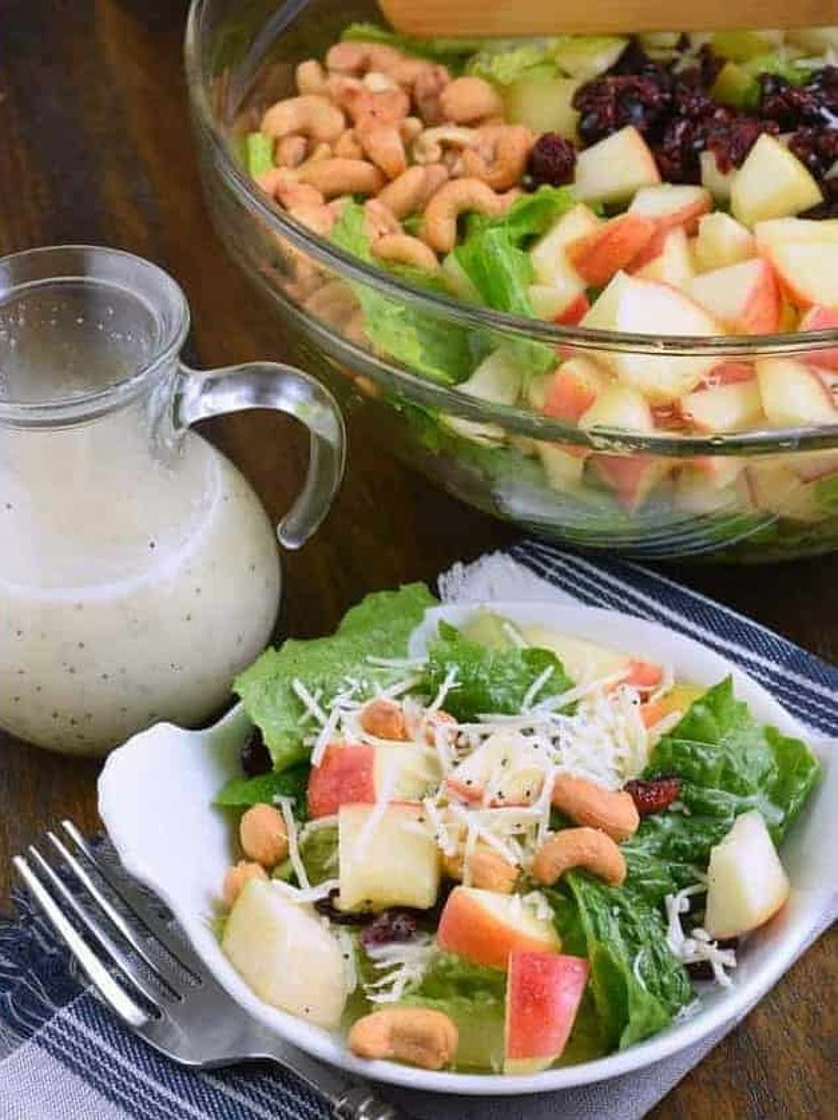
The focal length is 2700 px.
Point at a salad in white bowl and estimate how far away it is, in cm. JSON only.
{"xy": [499, 837], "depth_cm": 64.0}
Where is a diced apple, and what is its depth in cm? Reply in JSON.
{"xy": [286, 954], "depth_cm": 62.8}
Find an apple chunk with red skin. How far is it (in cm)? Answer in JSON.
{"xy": [492, 926], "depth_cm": 61.8}
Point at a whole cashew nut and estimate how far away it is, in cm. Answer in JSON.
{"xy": [405, 1036], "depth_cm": 61.2}
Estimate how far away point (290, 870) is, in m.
0.655
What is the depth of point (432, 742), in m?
0.670
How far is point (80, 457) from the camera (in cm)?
69.0
